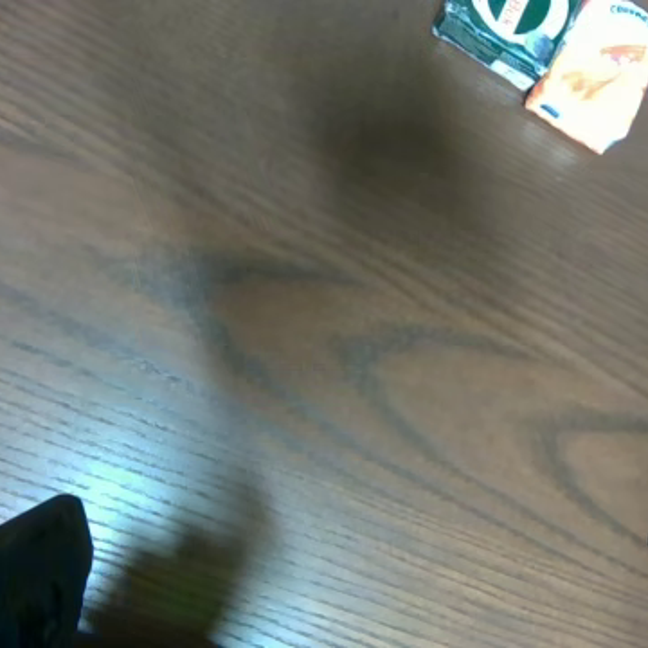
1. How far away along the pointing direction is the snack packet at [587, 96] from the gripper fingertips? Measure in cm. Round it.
25cm or so.
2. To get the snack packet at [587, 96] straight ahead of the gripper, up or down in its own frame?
You'd move up.
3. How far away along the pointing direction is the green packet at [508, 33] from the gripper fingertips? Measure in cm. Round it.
26cm or so.
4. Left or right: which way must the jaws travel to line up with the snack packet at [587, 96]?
From what I can see, right.
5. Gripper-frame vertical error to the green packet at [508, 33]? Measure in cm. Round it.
Move the gripper 8cm up.
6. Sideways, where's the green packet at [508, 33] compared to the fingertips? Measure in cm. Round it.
Estimate: 7cm to the right.
